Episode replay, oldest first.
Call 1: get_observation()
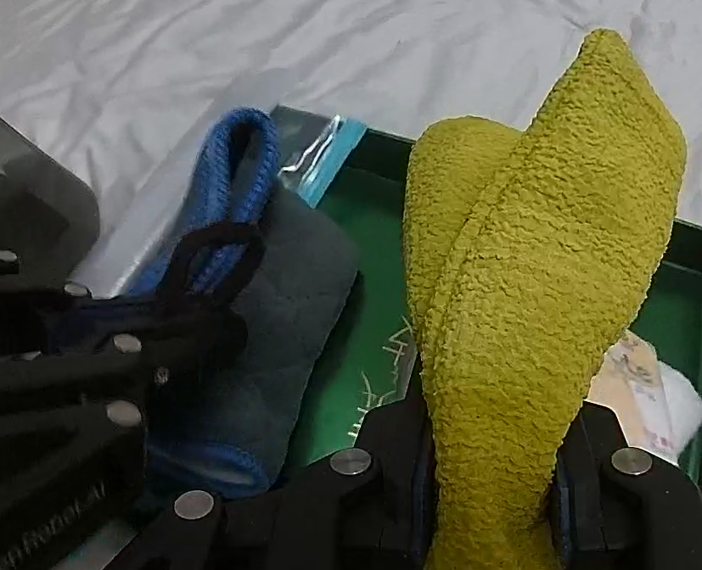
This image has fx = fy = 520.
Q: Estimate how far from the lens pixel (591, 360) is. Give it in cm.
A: Roughly 8.4 cm.
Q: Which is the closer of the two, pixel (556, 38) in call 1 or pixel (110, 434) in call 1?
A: Pixel (110, 434) in call 1.
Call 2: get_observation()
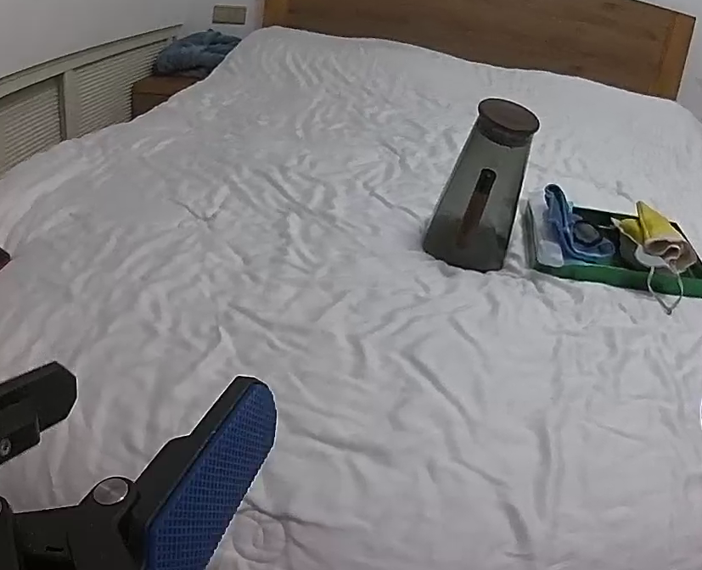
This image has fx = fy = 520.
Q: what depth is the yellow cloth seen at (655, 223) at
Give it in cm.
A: Roughly 80.2 cm.
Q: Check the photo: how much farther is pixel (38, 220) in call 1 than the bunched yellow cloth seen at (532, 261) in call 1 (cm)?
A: Roughly 14.8 cm.
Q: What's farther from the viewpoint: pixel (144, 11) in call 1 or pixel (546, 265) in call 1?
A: Pixel (144, 11) in call 1.
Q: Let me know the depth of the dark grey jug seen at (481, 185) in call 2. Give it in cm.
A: Roughly 74.6 cm.
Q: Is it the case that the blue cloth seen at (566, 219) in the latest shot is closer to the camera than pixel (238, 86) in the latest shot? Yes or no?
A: Yes.
